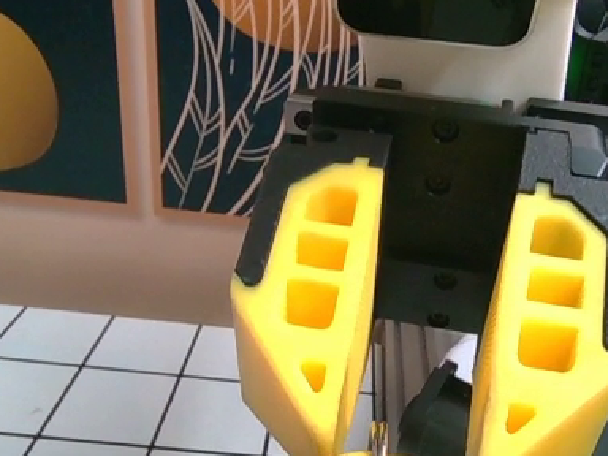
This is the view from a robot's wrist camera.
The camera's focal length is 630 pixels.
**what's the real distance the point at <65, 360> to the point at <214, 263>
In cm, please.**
About 19.9 centimetres.

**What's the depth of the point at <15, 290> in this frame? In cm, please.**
80.6 centimetres or so.

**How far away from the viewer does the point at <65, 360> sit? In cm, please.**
The point at <65, 360> sits about 66.3 centimetres away.

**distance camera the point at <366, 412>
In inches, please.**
Around 24.1 inches.

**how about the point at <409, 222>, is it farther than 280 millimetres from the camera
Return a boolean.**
False

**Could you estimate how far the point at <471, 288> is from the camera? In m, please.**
Roughly 0.170 metres.

